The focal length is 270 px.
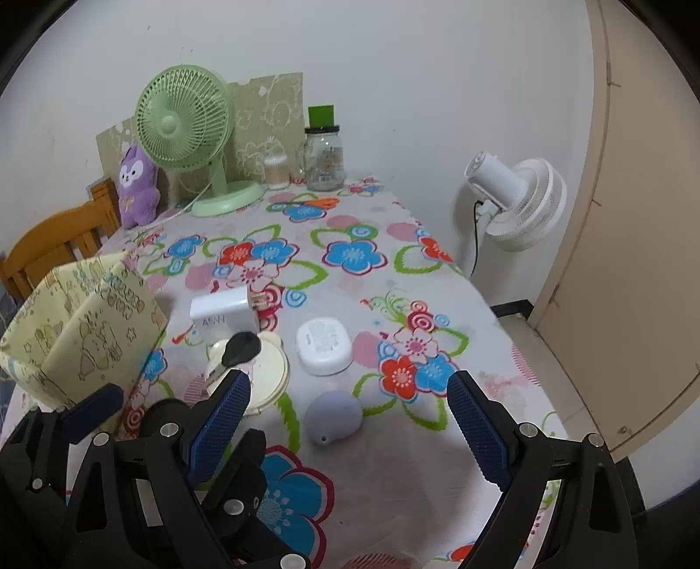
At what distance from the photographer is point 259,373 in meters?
0.200

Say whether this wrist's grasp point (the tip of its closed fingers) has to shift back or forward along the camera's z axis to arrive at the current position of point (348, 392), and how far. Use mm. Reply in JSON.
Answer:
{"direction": "forward", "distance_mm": 67}

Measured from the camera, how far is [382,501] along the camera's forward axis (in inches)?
5.23

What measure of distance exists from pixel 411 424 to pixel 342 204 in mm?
399

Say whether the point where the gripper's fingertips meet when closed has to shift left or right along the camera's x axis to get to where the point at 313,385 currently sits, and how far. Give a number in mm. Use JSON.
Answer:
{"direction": "left", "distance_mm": 27}

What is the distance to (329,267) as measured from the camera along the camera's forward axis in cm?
31.9

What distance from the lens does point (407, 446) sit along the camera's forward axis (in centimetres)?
16.1

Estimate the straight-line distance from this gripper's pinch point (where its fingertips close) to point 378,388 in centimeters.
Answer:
7.8

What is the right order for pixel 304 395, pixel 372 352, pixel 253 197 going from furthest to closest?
1. pixel 253 197
2. pixel 372 352
3. pixel 304 395

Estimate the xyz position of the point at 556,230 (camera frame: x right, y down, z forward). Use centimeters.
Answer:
(88.0, -29.5, 85.6)

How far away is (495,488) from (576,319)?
1155 mm

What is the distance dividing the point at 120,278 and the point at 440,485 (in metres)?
0.302

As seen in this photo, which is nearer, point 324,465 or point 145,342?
point 324,465

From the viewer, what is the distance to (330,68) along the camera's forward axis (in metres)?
0.455

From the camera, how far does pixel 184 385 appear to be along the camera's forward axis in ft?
0.644

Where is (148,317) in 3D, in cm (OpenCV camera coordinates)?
(-20.1, 1.8, 21.8)

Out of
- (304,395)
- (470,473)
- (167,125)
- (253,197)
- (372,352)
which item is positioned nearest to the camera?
(470,473)

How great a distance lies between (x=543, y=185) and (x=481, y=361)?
540mm

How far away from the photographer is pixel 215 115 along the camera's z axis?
327 mm

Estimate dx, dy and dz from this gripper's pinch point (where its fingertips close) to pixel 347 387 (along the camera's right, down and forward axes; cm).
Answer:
(-0.1, 3.1, 7.1)

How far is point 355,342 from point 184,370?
0.161 meters

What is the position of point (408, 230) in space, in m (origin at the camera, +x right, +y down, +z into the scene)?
(0.091, -0.104, 0.389)

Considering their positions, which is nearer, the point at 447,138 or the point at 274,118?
the point at 274,118

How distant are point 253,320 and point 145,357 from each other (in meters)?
0.128

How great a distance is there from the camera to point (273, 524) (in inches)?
4.71

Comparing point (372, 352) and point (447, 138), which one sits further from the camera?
point (447, 138)

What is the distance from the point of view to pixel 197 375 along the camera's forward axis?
20.6 cm
